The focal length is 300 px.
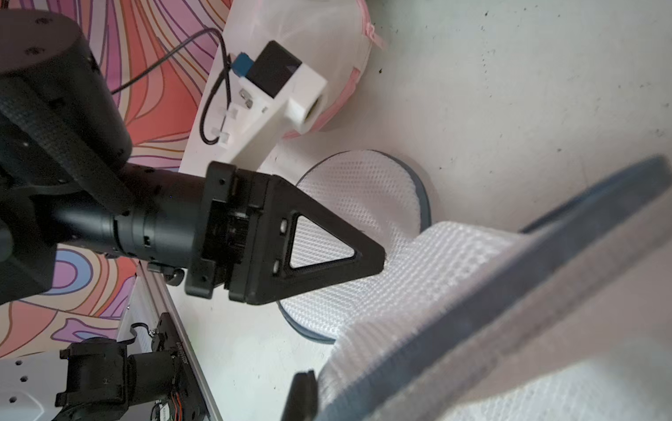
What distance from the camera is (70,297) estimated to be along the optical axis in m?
0.59

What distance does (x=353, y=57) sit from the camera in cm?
25.5

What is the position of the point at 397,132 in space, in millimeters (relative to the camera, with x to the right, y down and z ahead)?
(52, -62, 258)

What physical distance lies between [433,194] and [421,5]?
160mm

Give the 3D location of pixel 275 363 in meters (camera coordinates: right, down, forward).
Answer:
(-0.065, 0.152, 0.312)

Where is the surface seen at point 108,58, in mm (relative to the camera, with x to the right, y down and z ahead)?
(-394, -244, 508)

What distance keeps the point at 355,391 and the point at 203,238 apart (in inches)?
4.35

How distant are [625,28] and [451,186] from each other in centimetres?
11.7

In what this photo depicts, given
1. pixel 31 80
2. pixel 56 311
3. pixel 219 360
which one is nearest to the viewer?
pixel 31 80

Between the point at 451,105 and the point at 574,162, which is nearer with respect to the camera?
the point at 574,162

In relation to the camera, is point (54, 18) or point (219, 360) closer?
point (54, 18)

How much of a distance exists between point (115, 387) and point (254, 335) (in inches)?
7.96

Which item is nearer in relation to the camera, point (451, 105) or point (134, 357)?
point (451, 105)

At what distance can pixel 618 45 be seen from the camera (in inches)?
6.79

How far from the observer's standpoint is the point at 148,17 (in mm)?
523

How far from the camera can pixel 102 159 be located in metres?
0.15

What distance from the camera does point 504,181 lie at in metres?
0.20

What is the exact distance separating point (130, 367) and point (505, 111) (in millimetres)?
516

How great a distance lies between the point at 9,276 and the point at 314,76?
0.683 feet

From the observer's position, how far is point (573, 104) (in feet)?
0.59

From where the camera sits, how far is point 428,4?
26.2cm

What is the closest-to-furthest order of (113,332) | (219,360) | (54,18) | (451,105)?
1. (54,18)
2. (451,105)
3. (219,360)
4. (113,332)

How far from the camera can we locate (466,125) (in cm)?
22.0
